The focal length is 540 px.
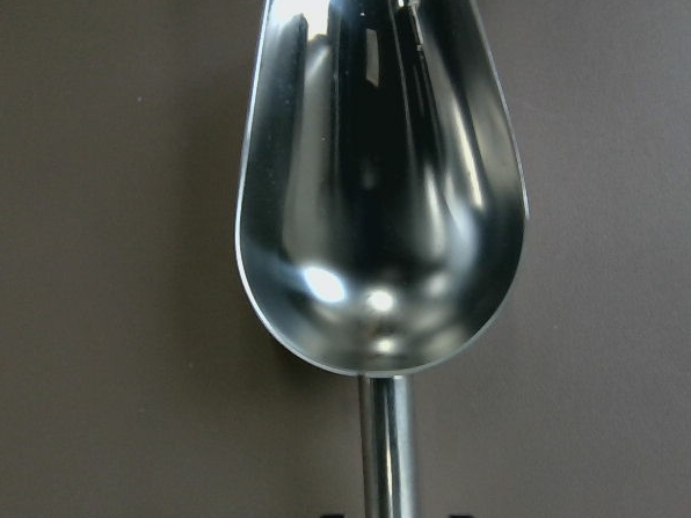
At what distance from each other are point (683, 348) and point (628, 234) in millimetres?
46

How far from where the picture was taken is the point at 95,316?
0.233 m

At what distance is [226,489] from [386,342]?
9.7cm

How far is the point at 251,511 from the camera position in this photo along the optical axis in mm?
214

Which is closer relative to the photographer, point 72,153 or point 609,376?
point 609,376

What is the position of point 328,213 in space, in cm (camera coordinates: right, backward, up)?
(-0.6, -18.2, 1.5)

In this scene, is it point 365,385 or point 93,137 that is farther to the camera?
point 93,137

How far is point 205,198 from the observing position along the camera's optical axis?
9.11 inches

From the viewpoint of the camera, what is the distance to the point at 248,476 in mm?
216

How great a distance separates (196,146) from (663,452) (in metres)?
0.220

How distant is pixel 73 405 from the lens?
23.0cm

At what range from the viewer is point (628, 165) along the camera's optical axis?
20.5 centimetres

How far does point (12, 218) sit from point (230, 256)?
0.106m

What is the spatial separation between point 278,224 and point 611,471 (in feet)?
0.492

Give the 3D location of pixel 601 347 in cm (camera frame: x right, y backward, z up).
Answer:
(9.6, -20.0, -3.3)

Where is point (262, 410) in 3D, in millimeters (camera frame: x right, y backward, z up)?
(-33, -218, -61)

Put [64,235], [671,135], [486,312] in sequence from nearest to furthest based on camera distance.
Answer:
[486,312], [671,135], [64,235]

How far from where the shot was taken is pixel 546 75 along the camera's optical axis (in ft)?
0.702

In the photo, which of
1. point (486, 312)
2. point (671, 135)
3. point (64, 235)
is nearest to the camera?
point (486, 312)

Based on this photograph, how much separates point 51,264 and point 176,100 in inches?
3.62

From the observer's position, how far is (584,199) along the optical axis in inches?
8.14

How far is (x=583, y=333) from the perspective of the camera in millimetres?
202
